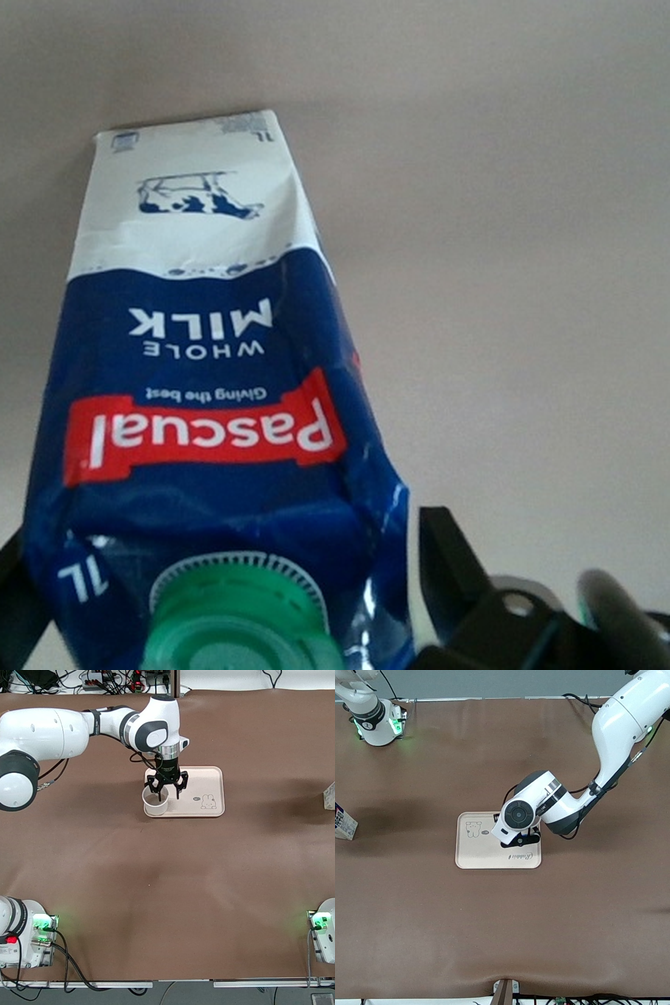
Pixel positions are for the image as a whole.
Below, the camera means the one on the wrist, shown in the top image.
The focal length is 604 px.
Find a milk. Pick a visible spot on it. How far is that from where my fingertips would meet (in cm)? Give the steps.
Where the fingertips would meet: at (241, 518), depth: about 16.4 cm
Milk: at (209, 392), depth: about 13.1 cm
Ahead = object depth - fingertip depth = 13.1 - 16.4 = -3.3 cm
Right of the fingertips: about -0.5 cm
Down from the fingertips: about -3.9 cm
Total distance = sqrt(ahead^2 + right^2 + down^2) = sqrt((-3.3)^2 + (-0.5)^2 + (-3.9)^2) = 5.1 cm
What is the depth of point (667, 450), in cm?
43.7
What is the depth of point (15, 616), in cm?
12.0
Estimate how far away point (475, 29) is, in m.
0.25
